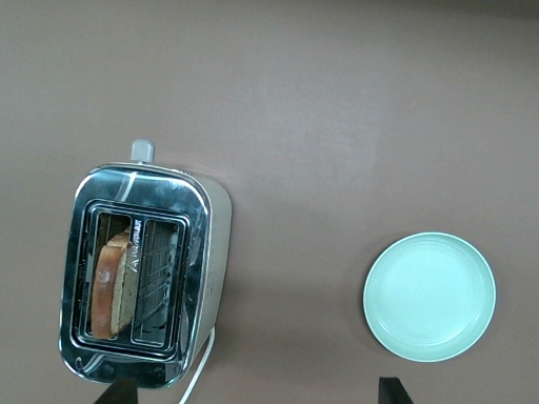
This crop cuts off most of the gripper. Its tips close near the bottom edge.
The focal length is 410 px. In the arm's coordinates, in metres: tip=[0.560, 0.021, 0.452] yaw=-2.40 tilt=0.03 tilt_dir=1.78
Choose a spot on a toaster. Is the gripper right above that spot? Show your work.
Toaster: pixel (168, 216)
Spot straight below the gripper: (284, 237)
Offset right in the picture ≈ -0.118 m
Offset up in the picture ≈ 0.049 m
Picture right, in the arm's axes = (cos(yaw), sin(yaw)) = (cos(-2.40), sin(-2.40)) = (-0.737, -0.675)
Picture up, in the arm's axes = (-sin(yaw), cos(yaw)) = (0.675, -0.737)
Move = offset right × picture right + offset up × picture up = -0.118 × (-0.737, -0.675) + 0.049 × (0.675, -0.737) = (0.120, 0.044) m
Target = tip + move = (0.560, 0.021) + (0.120, 0.044) = (0.680, 0.065) m
Distance to move = √(0.120² + 0.044²) = 0.128 m
Lined up (within 0.02 m)? 0.128 ≥ 0.02, so no
